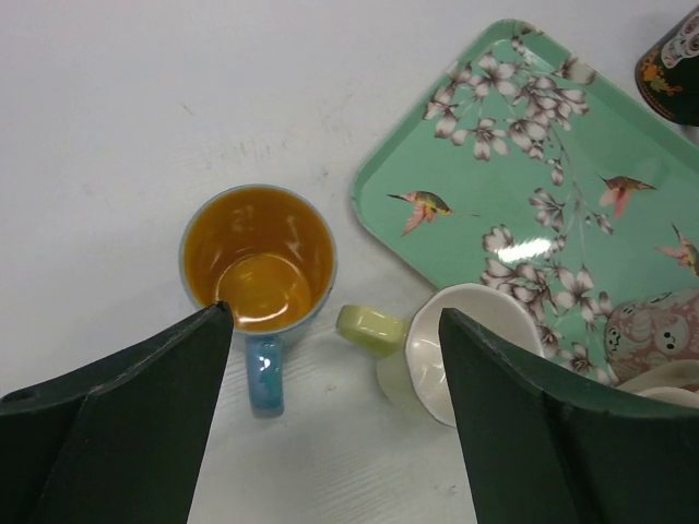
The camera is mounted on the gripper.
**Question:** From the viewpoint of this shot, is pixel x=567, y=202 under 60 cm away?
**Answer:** yes

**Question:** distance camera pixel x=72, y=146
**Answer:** roughly 34.5 cm

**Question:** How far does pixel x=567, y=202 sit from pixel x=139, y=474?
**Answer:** roughly 42.1 cm

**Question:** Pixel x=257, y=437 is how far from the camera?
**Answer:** roughly 30.8 cm

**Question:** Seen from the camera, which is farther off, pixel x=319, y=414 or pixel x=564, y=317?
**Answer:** pixel x=564, y=317

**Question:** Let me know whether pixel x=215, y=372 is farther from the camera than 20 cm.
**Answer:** no

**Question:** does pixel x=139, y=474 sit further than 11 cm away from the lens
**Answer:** no

